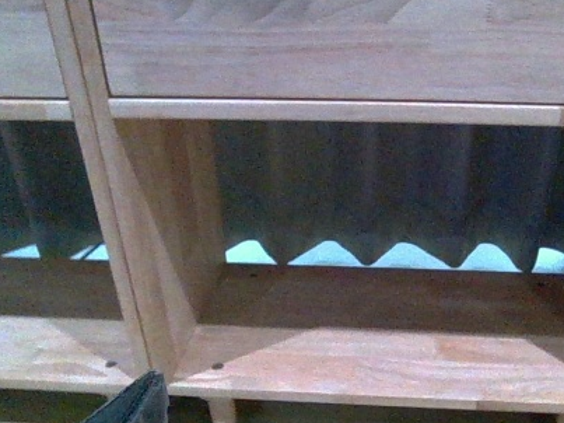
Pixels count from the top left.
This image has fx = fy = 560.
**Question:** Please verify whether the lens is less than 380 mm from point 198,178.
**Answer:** Nope.

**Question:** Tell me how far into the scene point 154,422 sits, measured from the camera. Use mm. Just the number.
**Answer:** 95

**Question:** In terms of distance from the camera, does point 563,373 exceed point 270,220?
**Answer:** Nope.

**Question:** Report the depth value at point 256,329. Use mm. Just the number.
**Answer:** 778

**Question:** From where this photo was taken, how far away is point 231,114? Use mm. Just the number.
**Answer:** 484

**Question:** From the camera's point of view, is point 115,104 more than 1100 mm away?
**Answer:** Nope.

